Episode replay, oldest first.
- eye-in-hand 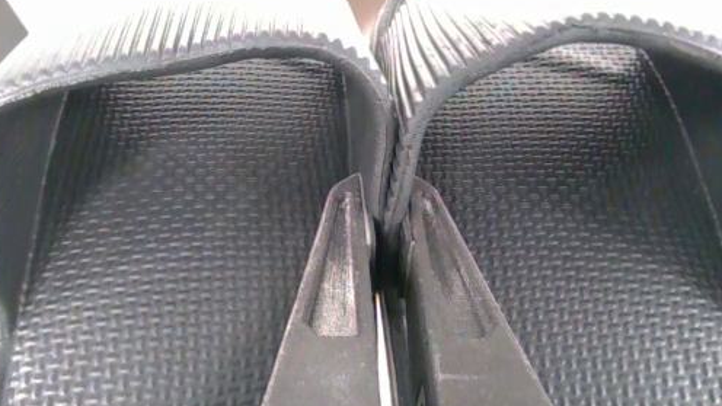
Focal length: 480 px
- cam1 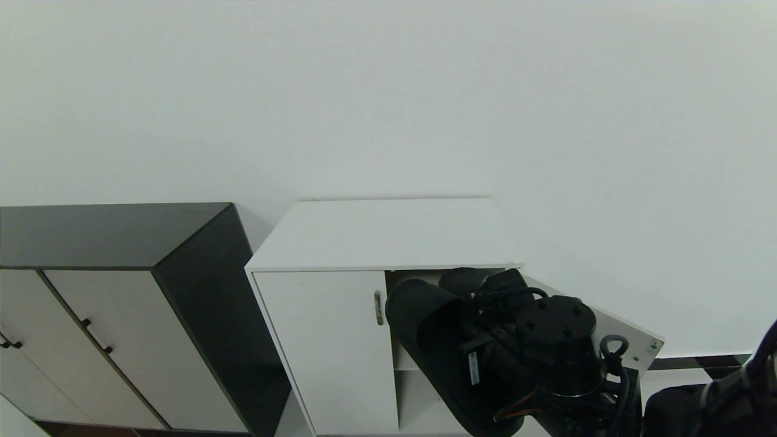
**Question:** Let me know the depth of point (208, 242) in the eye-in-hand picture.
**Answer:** Estimated at 0.143m.

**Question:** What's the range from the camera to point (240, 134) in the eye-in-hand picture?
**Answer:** The depth is 0.157m.

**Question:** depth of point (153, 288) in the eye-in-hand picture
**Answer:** Estimated at 0.136m.

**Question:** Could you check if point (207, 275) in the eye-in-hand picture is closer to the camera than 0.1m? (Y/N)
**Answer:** N

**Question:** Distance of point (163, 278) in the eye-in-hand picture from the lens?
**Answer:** Close to 0.138m.

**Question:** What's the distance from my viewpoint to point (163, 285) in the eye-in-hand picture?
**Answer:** The camera is 0.137m from point (163, 285) in the eye-in-hand picture.

